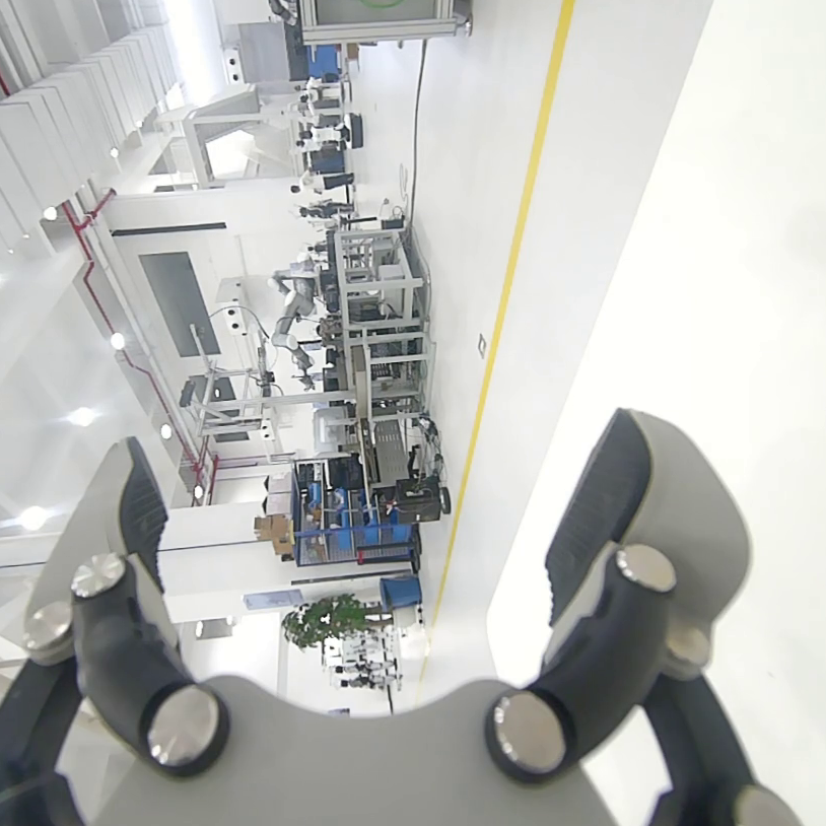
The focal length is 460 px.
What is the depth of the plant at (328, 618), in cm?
605.0
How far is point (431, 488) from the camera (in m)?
4.166
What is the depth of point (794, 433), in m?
0.258
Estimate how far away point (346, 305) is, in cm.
405.2
